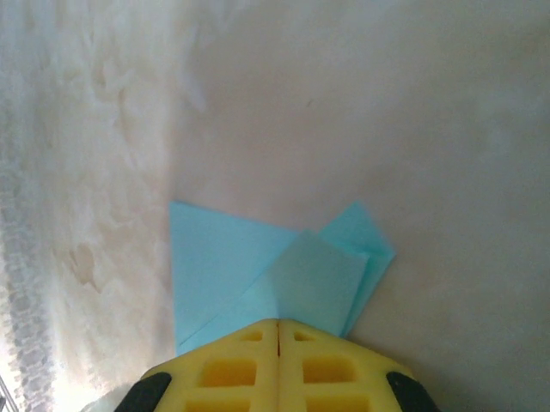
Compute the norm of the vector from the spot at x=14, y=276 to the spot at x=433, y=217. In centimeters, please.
41.9 cm
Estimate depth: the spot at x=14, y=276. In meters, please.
0.347 m
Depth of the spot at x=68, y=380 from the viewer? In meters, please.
0.263 m
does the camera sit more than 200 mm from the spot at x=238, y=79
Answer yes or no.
no
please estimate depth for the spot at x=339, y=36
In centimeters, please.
7.1 cm
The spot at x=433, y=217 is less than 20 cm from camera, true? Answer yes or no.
yes
